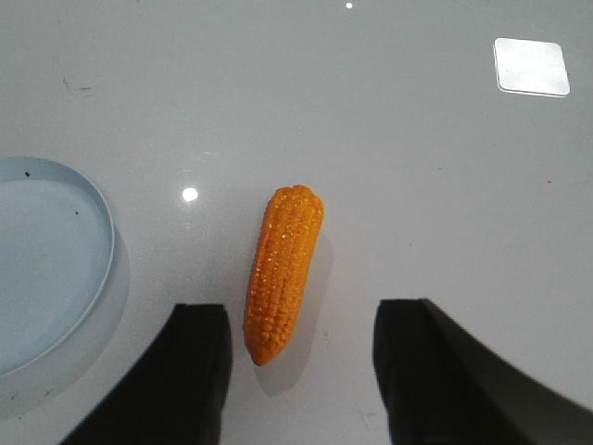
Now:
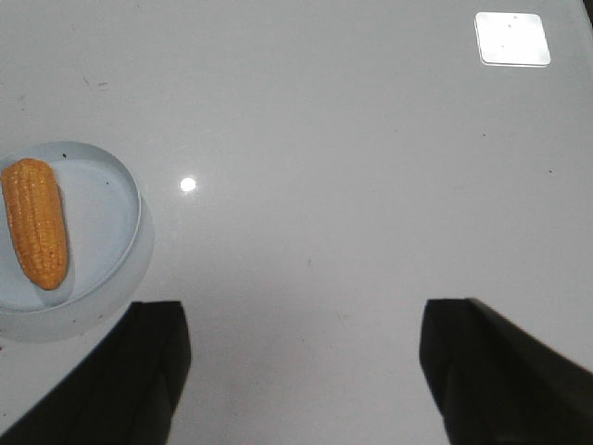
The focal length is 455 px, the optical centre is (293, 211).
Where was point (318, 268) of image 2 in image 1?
[335, 341]
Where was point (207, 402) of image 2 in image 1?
out of view
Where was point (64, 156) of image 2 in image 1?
[27, 175]
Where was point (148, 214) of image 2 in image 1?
[124, 255]
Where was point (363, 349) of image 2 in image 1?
out of view
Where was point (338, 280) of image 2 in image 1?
[361, 359]
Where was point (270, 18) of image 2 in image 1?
[290, 22]
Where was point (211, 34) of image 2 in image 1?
[220, 37]
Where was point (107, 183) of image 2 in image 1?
[77, 212]
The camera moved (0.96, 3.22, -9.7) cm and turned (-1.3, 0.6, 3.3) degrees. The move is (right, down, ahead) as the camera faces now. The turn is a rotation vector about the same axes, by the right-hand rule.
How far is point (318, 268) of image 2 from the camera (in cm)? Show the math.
Same point in image 1: (335, 341)
Lens distortion: small
Corrected for the turn = (335, 341) rotated by (1.3, -0.6, -3.3) degrees = (337, 327)
Shift in y = 327 - 268 = 59 px
Pixels from centre = 327 - 211 = 116 px
Depth = (focal length × move down - pixels from centre × move ahead) / shift = (455 × 3.22 - 116 × (-9.7)) / 59 = (1465.1 - (-1125.2)) / 59 = 2590.3 / 59 = 43.9 cm
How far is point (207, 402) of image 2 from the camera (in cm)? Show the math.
Same point in image 1: out of view, so can't triangulate
Estimated depth ≈ 38.7 cm
